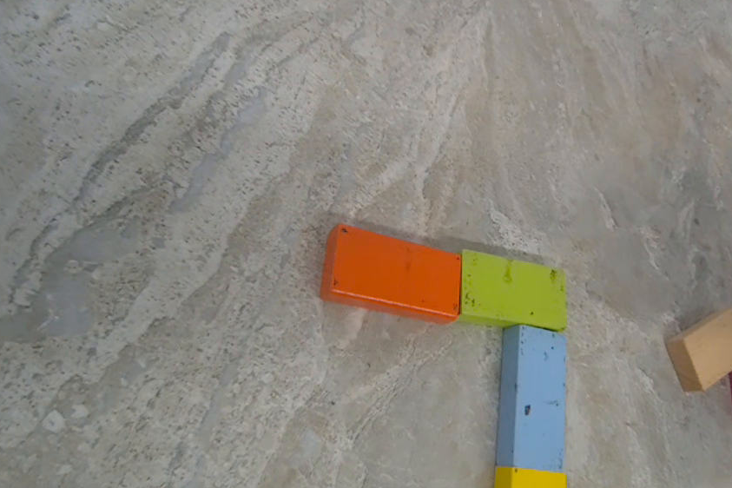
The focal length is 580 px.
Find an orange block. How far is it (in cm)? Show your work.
Location: (382, 273)
Opposite edges: (326, 260), (460, 288)
Size in pixels = √((460 − 326)² + (288 − 260)²) = 137 px
Physical size ≈ 6.2 cm
Distance = focal length × physical size ÷ size in pixels = 580 × 6.2 ÷ 137 = 26.2 cm
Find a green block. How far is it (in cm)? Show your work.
Location: (509, 292)
Opposite edges: (510, 325), (516, 260)
Size in pixels = √((516 − 510)² + (325 − 260)²) = 65 px
Physical size ≈ 3.0 cm
Distance = focal length × physical size ÷ size in pixels = 580 × 3.0 ÷ 65 = 26.8 cm
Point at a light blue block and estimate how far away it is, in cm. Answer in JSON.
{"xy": [532, 350], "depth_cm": 27.9}
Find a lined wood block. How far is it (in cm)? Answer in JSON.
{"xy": [712, 350], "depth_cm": 34.0}
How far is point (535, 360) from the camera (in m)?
0.278
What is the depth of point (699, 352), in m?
0.335
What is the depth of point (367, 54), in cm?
29.9
